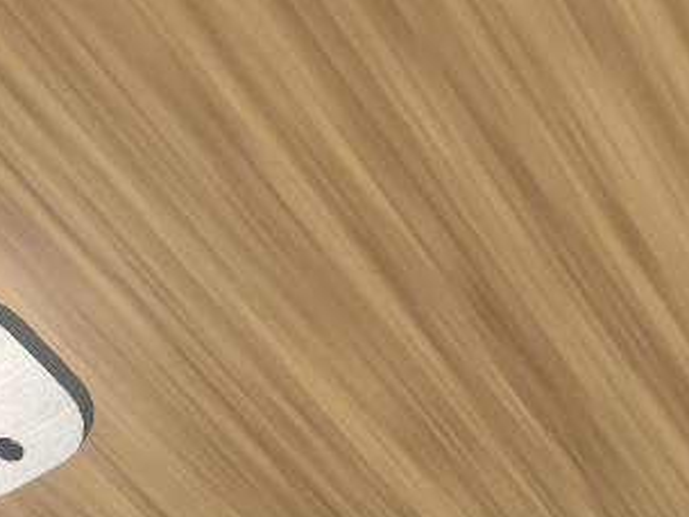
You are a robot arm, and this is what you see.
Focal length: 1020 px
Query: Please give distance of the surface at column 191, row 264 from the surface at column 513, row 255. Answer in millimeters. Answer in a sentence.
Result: It comes to 41 millimetres.
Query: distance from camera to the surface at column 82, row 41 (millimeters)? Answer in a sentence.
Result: The depth is 129 millimetres.
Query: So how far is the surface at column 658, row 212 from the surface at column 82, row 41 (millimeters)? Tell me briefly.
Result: Roughly 69 millimetres in a straight line.
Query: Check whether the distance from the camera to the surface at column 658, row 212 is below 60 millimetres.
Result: no
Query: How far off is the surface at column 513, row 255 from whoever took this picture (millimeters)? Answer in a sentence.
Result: Its depth is about 129 millimetres.
